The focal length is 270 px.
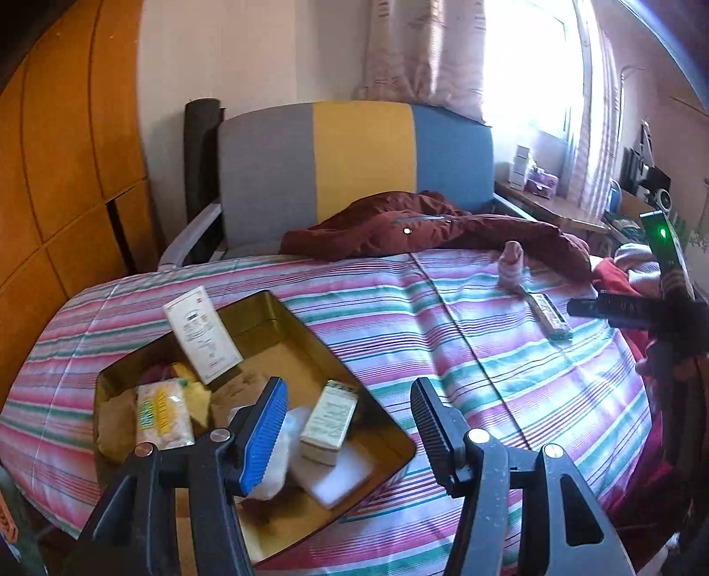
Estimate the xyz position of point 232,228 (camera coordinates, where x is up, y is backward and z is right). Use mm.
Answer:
(316, -963, -451)

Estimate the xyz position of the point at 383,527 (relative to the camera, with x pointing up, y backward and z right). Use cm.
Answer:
(-18.0, -17.1, 2.9)

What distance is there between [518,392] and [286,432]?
0.856 ft

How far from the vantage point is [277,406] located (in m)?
0.102

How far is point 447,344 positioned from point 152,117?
5.028 feet

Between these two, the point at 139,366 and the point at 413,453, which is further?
the point at 139,366

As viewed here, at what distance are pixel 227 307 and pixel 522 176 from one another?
1399 millimetres

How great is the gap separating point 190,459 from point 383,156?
3.402ft

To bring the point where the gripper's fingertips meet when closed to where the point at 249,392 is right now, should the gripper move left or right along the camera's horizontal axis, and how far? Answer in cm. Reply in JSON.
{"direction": "left", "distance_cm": 9.5}

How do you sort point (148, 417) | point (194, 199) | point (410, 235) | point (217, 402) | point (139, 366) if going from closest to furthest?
point (148, 417)
point (217, 402)
point (139, 366)
point (410, 235)
point (194, 199)

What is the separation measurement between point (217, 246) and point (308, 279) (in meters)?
0.799

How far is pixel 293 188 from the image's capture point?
91.4 cm

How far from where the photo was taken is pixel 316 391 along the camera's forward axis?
28.5 cm

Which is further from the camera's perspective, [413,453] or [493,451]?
[413,453]

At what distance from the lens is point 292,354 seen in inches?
12.88

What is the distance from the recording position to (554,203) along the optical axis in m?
0.994

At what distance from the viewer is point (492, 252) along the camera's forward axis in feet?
1.792

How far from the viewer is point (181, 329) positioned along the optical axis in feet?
0.811

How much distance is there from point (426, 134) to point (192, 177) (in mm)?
949

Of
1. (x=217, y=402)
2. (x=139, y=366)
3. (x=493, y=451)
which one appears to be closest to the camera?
(x=493, y=451)

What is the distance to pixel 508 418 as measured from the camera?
0.243 meters

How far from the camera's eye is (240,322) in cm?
34.4

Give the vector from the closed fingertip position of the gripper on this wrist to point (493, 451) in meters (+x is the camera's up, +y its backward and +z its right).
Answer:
(-0.007, 0.066, 0.043)

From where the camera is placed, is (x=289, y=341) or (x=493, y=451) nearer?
(x=493, y=451)

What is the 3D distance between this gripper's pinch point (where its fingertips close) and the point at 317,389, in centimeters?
16.9

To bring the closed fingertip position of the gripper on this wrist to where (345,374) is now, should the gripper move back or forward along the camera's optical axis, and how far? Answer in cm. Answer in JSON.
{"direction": "forward", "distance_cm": 12.0}

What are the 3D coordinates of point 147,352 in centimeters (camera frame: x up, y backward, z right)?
(-5.4, -27.2, -25.3)
